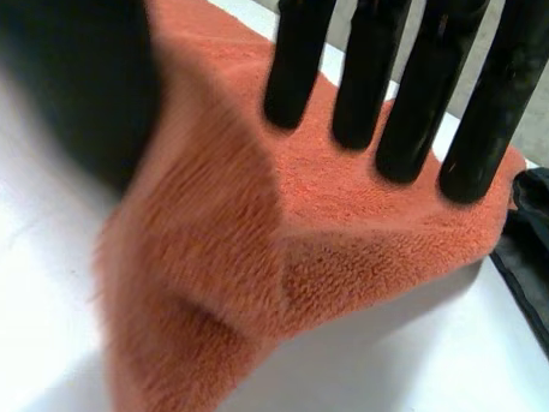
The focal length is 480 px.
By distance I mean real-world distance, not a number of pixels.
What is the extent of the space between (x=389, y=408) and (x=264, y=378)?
0.05m

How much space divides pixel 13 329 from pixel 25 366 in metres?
0.01

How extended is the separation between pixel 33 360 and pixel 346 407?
0.10 metres

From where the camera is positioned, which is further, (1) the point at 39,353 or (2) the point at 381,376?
(2) the point at 381,376

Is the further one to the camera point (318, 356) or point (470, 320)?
point (470, 320)

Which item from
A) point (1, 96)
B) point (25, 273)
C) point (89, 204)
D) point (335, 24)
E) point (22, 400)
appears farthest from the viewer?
point (335, 24)

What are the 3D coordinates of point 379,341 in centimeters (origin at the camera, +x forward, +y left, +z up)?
(20.5, -4.6, -6.0)

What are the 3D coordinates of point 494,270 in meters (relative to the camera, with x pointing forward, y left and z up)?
(0.296, -0.142, -0.042)

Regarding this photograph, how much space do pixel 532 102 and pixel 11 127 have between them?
0.57 m

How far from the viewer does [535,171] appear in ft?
0.97

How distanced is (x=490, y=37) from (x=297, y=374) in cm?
55.5

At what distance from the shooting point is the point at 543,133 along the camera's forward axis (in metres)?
0.58

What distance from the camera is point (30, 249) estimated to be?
0.18m

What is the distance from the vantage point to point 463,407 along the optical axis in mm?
190

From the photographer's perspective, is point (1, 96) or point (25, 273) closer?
point (25, 273)

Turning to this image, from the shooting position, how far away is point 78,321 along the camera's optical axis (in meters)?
0.16

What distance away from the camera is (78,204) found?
0.21 metres

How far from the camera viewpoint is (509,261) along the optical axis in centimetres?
29.4

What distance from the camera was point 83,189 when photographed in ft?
0.72

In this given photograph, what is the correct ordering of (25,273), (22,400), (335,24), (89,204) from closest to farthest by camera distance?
1. (22,400)
2. (25,273)
3. (89,204)
4. (335,24)

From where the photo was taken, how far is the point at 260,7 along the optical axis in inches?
28.72

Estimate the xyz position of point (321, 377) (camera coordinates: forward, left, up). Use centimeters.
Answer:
(17.8, -1.8, -6.5)

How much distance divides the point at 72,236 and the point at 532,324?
244 mm
